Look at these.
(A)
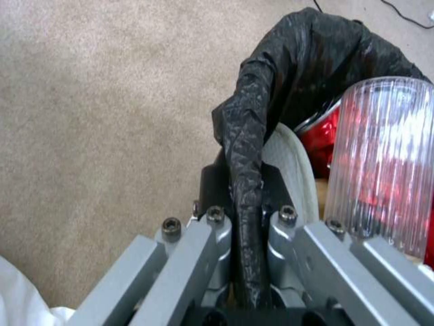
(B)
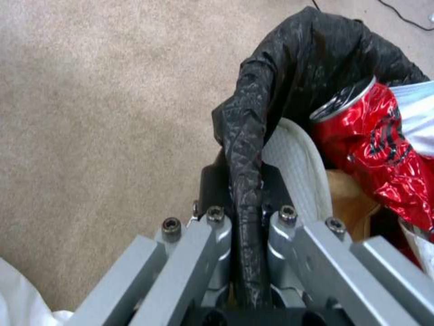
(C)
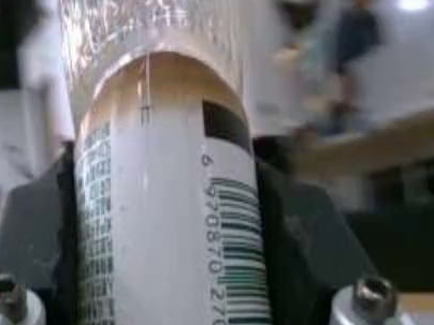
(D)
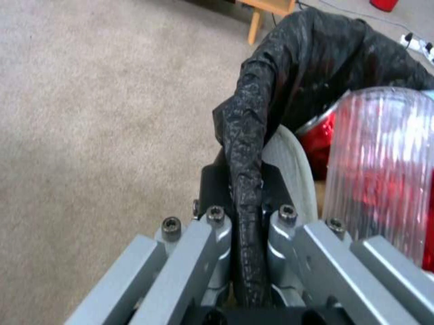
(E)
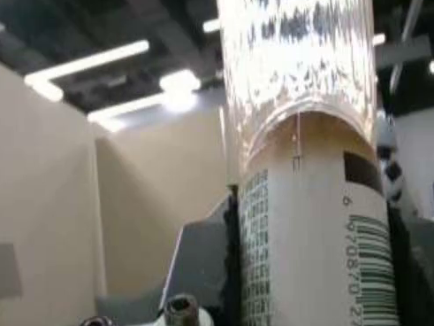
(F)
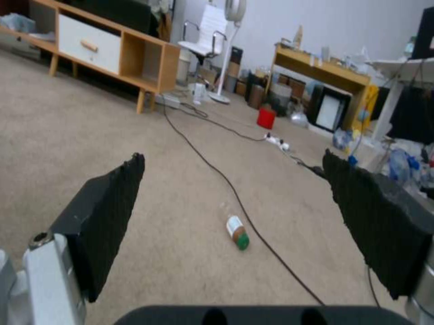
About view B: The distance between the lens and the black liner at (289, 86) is 15.9 centimetres.
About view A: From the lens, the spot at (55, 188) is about 43.8 centimetres away.
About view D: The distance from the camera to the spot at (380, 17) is 155.2 centimetres.
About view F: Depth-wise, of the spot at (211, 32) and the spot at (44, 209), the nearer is the spot at (44, 209).
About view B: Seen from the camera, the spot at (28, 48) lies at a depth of 55.2 centimetres.
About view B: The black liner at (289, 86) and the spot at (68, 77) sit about 58.5 centimetres from each other.
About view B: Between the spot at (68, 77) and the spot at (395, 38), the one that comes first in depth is the spot at (68, 77).
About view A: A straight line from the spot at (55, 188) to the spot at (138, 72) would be 29.5 centimetres long.
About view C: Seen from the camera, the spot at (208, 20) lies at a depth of 12.8 centimetres.
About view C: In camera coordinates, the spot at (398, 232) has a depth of 127.3 centimetres.
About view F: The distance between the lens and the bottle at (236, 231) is 68.1 centimetres.
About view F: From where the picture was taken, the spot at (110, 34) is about 137.4 centimetres away.
